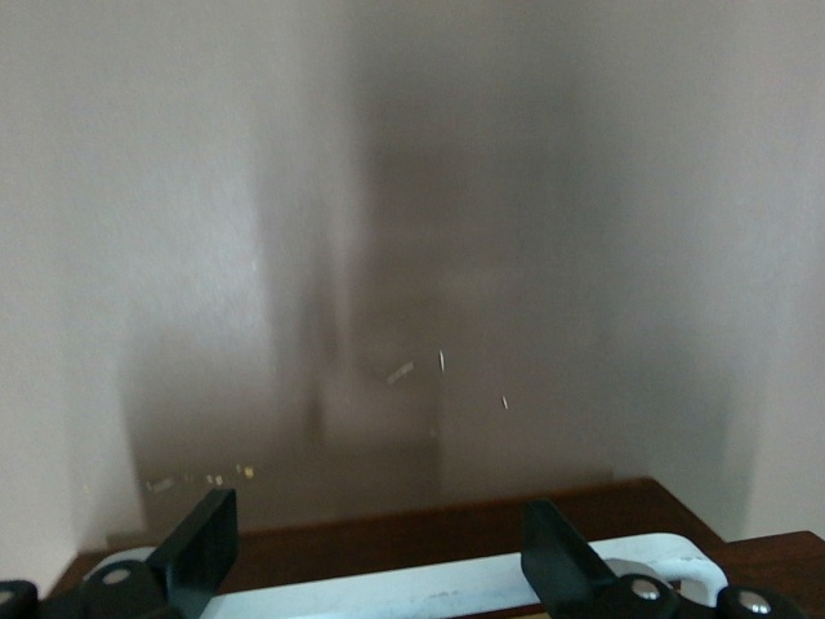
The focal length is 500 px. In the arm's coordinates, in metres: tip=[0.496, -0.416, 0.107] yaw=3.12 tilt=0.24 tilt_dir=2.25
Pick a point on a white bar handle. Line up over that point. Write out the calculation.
White bar handle: pixel (426, 588)
Spot straight below the gripper: (365, 375)
Gap right in the image ~ 0.008 m
Gap up in the image ~ -0.008 m
Image right, in the arm's axes = (cos(yaw), sin(yaw)) = (cos(3.12), sin(3.12)) = (-1.000, 0.022)
Image up, in the arm's axes = (-sin(yaw), cos(yaw)) = (-0.022, -1.000)
Move = gap right * image right + gap up * image up = 0.008 * (-1.000, 0.022) + (-0.008) * (-0.022, -1.000) = (-0.008, 0.008) m
New position = tip + move = (0.496, -0.416) + (-0.008, 0.008) = (0.488, -0.408) m
Distance to move = sqrt((-0.008)**2 + 0.008**2) = 0.011 m
Lined up before the move (within 0.02 m)? 0.011 < 0.02, so yes
